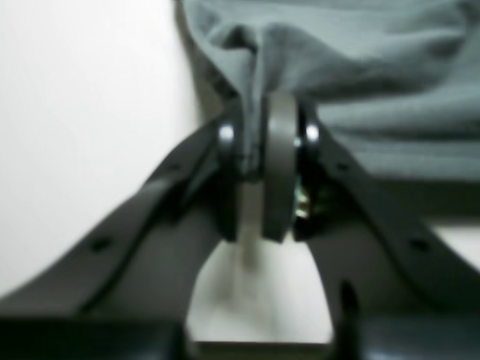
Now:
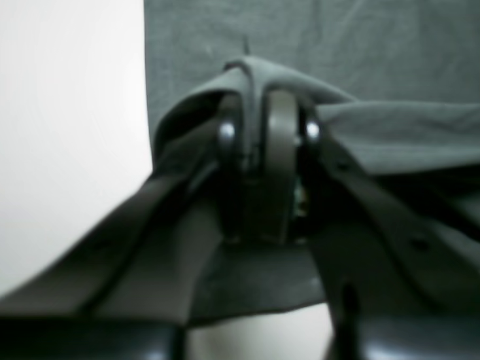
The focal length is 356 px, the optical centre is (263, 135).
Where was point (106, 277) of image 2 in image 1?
on the gripper
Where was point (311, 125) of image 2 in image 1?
on the gripper
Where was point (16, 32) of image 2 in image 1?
out of view
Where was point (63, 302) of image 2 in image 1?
on the gripper
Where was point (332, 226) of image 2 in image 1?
on the gripper
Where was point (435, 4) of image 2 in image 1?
out of view
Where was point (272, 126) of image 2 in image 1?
moved
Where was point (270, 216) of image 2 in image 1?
on the gripper
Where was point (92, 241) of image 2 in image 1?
on the gripper
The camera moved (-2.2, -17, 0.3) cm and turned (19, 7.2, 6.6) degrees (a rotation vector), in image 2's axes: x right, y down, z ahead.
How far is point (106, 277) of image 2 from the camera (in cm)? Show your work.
Same point in image 1: it moves with the camera, so can't triangulate
Depth ~ 5.5 cm
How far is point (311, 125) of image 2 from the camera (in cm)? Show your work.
Same point in image 1: it moves with the camera, so can't triangulate
Depth ~ 10.0 cm
